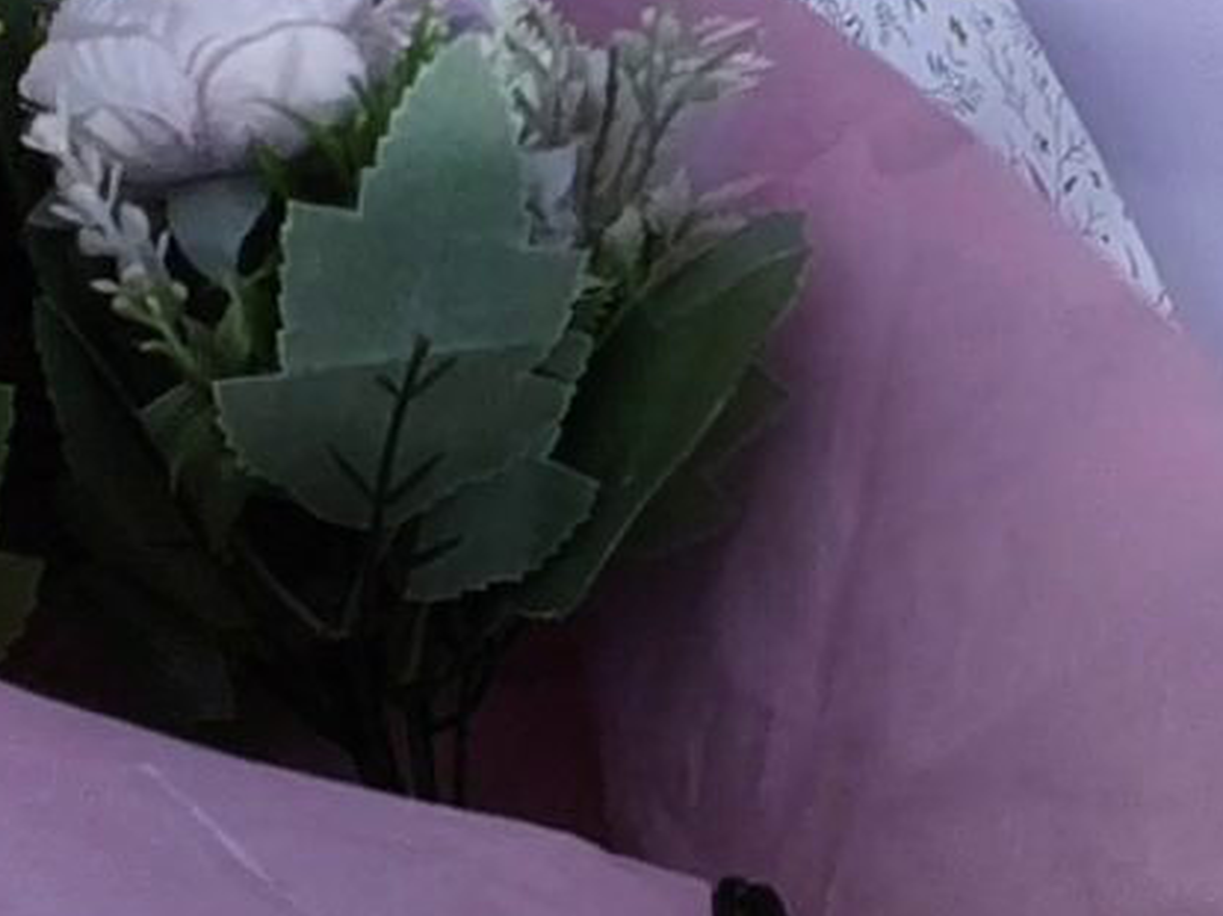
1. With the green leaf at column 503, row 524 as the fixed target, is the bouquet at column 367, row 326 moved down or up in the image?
Down.
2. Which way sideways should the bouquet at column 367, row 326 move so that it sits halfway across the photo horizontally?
Right.
